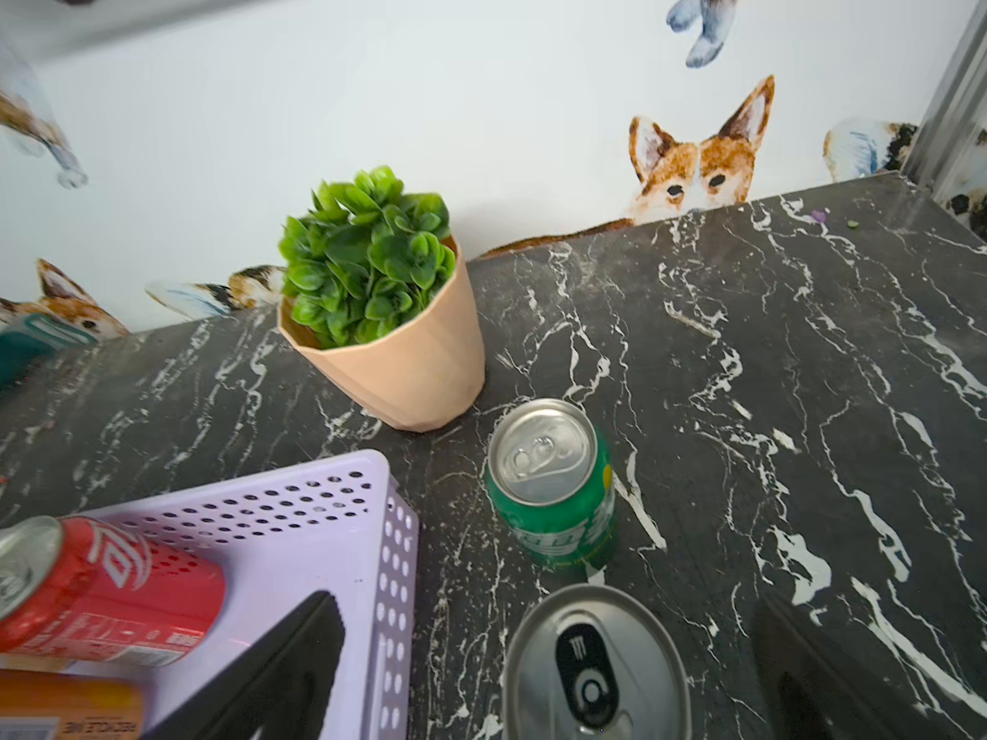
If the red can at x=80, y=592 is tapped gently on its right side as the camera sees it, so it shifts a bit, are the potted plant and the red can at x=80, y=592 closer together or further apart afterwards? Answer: Further apart.
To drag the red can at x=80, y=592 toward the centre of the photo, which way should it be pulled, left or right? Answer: Right.
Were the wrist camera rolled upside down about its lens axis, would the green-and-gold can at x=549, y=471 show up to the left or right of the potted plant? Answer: Left.
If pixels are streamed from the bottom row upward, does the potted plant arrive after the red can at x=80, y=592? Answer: Yes.
